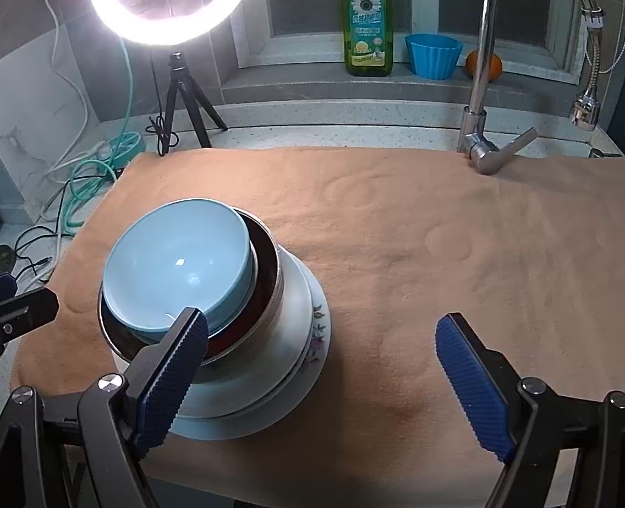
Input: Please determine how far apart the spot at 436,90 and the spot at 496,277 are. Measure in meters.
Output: 0.385 m.
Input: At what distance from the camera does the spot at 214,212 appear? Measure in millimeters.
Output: 238 mm.
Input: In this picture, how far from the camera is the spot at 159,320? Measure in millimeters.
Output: 188 mm.
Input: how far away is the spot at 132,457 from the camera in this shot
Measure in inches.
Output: 2.2 in.
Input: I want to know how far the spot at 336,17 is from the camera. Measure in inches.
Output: 22.4 in.
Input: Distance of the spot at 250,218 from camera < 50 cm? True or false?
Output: True.
